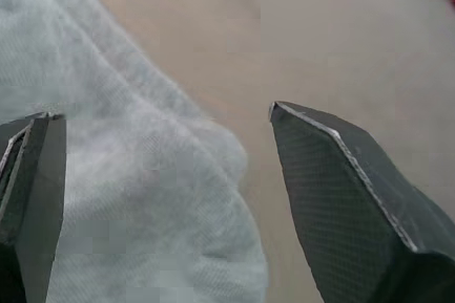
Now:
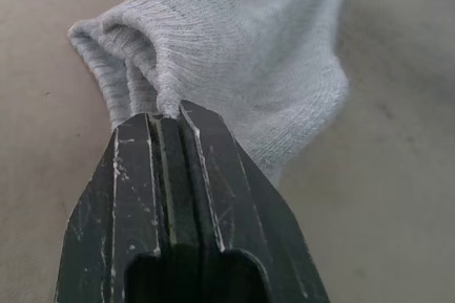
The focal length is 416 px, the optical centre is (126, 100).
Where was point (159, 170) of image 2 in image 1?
on the gripper
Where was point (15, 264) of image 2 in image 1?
out of view
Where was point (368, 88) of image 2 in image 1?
hidden
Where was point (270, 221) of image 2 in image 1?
on the gripper
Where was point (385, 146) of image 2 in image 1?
hidden
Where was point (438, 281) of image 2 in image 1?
out of view
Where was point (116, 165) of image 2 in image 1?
on the gripper
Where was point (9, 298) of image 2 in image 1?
out of view
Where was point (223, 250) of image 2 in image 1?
on the gripper
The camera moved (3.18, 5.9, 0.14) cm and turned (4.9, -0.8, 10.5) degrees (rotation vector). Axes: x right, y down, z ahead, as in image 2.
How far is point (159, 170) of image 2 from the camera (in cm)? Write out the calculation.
Match in image 1: it moves with the camera, so can't triangulate
Estimated depth ~ 7.0 cm
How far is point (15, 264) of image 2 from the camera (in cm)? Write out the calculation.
Match in image 1: out of view, so can't triangulate
Estimated depth ~ 10.4 cm
